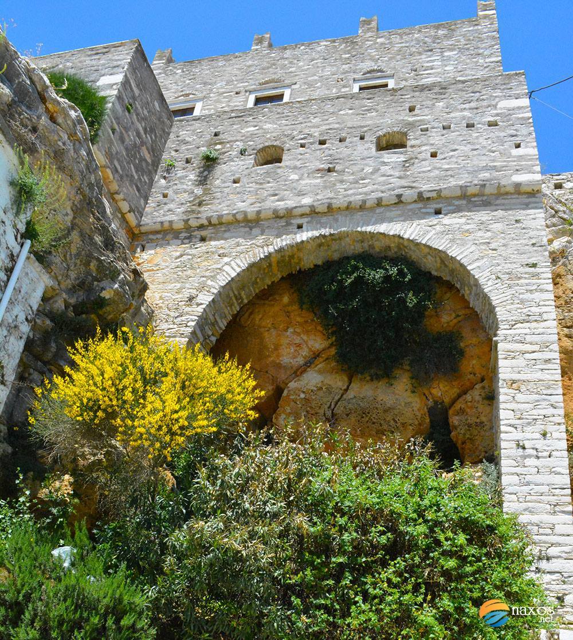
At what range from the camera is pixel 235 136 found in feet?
45.5

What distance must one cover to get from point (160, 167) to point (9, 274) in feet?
21.8

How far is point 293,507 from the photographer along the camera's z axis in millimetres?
7199

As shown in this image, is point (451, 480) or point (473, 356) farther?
point (473, 356)

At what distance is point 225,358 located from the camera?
9438mm

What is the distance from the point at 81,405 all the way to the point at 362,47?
12217 millimetres

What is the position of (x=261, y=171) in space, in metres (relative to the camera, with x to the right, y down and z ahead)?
(-0.44, -2.66, 12.93)

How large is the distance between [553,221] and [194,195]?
6.16 metres

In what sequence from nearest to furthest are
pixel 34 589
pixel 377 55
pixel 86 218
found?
pixel 34 589 → pixel 86 218 → pixel 377 55

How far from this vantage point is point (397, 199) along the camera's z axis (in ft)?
38.0

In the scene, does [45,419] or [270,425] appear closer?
[45,419]

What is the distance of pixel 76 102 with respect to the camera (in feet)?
40.6

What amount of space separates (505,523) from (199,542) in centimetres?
303

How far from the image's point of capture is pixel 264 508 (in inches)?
278

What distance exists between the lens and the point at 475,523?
7.13 m

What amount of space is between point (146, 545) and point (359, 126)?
28.2 ft

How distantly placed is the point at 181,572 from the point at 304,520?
4.15ft

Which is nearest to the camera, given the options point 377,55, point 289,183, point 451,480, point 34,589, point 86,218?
point 34,589

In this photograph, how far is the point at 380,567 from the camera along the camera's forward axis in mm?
6902

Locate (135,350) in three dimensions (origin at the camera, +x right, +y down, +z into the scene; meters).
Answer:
(-1.81, 0.37, 8.70)

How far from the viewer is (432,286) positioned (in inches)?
442

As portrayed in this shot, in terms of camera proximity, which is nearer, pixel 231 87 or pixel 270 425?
pixel 270 425

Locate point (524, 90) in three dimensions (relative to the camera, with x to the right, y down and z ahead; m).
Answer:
(4.13, -3.99, 12.60)
